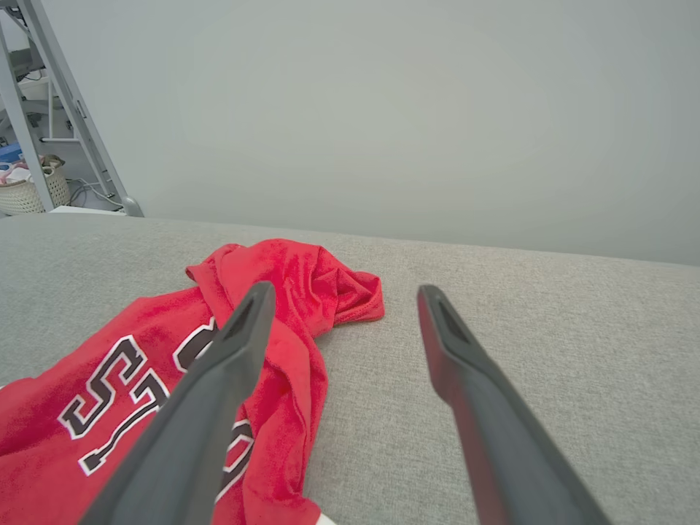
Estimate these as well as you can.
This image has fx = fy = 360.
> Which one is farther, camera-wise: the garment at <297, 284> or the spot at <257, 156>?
the spot at <257, 156>
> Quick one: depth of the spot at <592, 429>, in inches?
8.5 inches
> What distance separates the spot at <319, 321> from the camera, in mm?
254 millimetres
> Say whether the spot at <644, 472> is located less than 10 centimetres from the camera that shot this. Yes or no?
no
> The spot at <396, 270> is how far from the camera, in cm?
35.1 centimetres
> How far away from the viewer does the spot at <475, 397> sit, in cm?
7.3 centimetres
